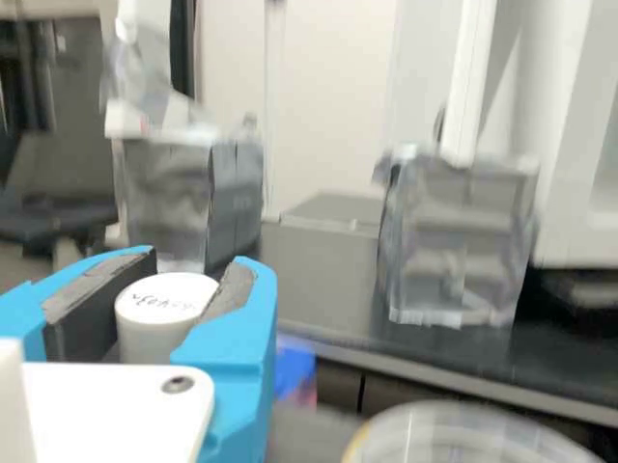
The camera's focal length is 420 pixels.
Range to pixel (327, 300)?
32.2 cm
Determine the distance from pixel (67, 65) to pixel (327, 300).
36.5 cm
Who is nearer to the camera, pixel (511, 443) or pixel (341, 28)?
pixel (511, 443)
